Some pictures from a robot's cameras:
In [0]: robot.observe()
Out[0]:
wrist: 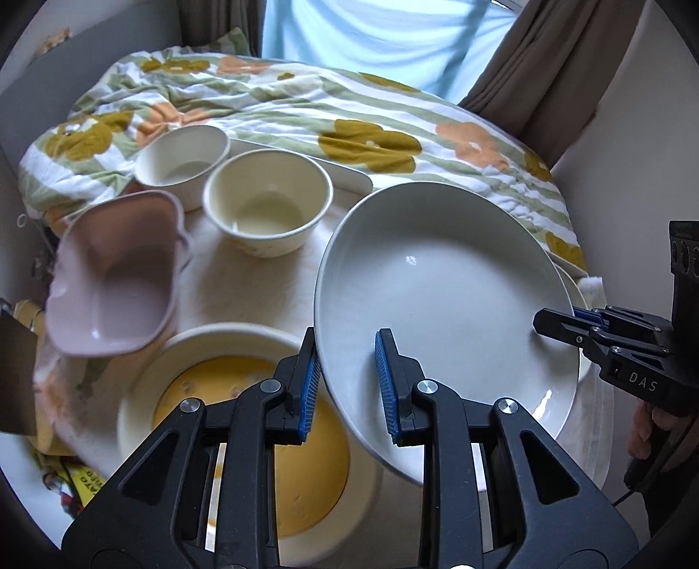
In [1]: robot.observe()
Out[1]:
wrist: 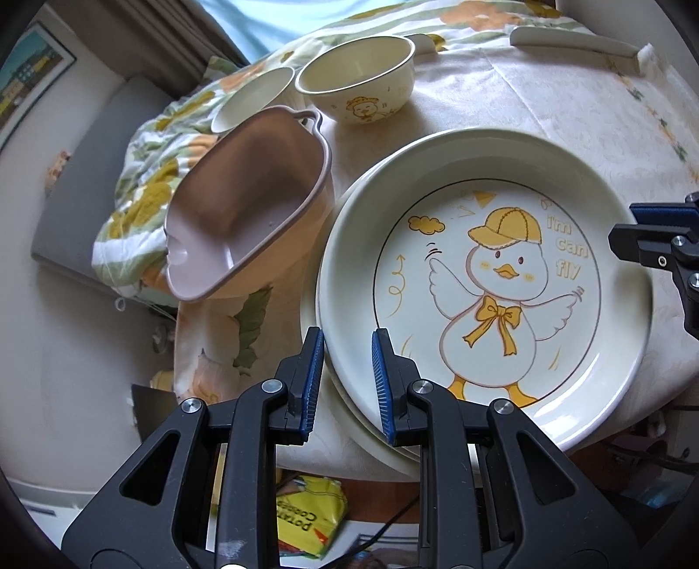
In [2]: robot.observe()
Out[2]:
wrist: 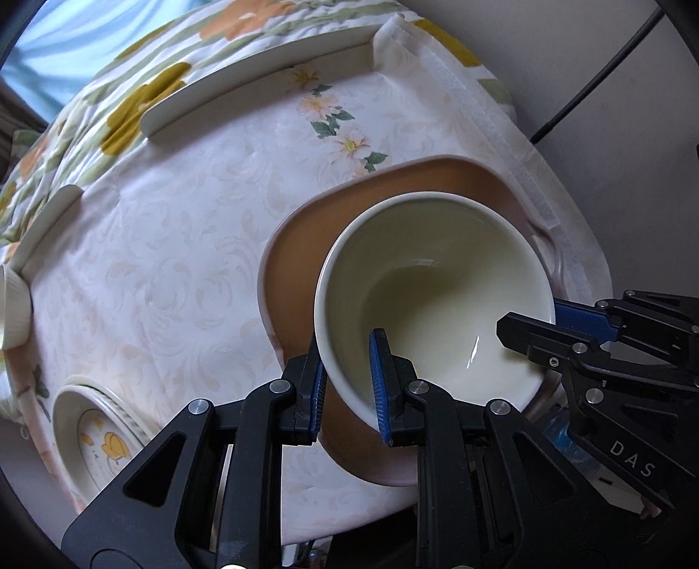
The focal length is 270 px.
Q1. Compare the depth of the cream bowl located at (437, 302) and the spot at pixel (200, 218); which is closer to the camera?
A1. the cream bowl located at (437, 302)

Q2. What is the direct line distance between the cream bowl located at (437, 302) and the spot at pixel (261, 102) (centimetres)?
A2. approximately 20.1 centimetres

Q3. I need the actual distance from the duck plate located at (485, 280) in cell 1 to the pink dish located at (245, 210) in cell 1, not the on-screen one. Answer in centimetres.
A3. approximately 20.9 centimetres

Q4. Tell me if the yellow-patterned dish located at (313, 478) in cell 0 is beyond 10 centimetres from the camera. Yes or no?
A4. yes

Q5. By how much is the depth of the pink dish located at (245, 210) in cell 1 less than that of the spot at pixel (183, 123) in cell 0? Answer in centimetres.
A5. 37.0 centimetres

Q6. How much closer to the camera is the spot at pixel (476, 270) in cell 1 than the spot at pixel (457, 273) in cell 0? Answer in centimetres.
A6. 2.8 centimetres

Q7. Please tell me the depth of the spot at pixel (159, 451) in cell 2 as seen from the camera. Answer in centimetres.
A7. approximately 4.4 centimetres

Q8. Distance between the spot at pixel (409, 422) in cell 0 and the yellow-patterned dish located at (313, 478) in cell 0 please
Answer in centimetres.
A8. approximately 15.0 centimetres

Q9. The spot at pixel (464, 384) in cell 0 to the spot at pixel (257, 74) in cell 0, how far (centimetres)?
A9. approximately 110.1 centimetres

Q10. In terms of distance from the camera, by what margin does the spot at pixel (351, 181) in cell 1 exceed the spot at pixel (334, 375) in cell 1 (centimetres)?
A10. approximately 10.0 centimetres

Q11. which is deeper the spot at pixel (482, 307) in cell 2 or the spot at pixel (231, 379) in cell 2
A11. the spot at pixel (231, 379) in cell 2

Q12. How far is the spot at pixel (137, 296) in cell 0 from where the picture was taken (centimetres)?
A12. approximately 19.4 centimetres

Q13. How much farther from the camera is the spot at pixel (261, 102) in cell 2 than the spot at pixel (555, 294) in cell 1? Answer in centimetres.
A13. 8.5 centimetres

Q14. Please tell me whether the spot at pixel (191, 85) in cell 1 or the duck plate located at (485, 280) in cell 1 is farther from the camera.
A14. the spot at pixel (191, 85) in cell 1

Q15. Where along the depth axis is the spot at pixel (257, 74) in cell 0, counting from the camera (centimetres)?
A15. approximately 77.3 centimetres

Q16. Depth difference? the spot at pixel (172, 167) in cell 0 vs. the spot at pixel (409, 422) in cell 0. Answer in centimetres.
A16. approximately 20.8 centimetres

